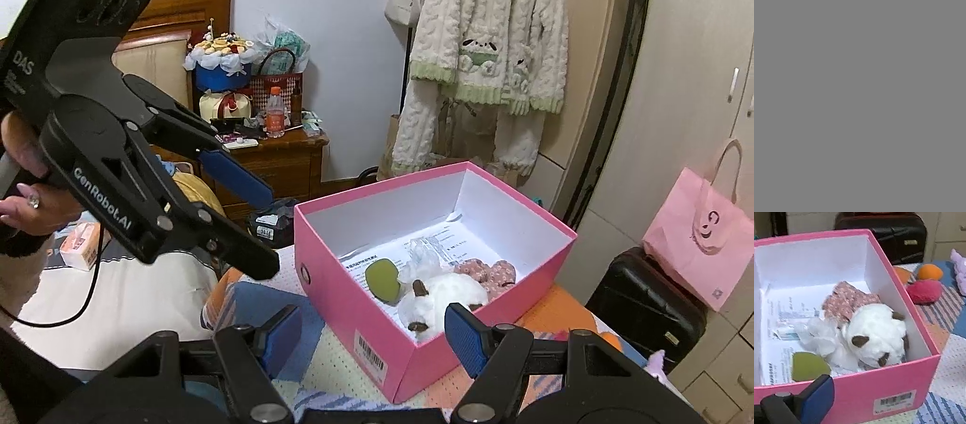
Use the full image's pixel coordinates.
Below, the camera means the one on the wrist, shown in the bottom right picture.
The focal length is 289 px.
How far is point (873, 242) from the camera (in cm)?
45.8
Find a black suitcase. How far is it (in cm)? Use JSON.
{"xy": [890, 233], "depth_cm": 102.5}
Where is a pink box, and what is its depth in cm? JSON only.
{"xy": [856, 399], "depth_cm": 28.4}
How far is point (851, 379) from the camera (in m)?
0.256
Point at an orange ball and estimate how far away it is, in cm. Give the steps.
Pixel: (929, 272)
Endpoints: (918, 271), (943, 272)
Apparent size = sqrt((943 - 918)**2 + (272 - 271)**2) = 25 px
Physical size ~ 4.9 cm
Distance = focal length * physical size / apparent size = 289 * 4.9 / 25 = 56.6 cm
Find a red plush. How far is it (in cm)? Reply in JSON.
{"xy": [925, 293], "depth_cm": 48.6}
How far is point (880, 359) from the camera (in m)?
0.342
